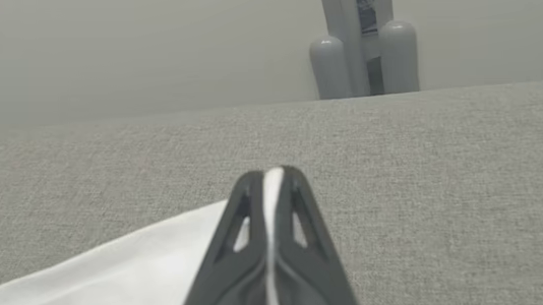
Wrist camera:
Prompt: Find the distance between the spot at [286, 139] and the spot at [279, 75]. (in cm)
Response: 31.8 centimeters or so.

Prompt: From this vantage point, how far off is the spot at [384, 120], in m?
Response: About 0.252 meters.

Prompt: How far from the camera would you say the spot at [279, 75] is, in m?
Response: 0.568 meters, roughly.

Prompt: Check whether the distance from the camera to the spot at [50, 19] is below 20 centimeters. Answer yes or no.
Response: no

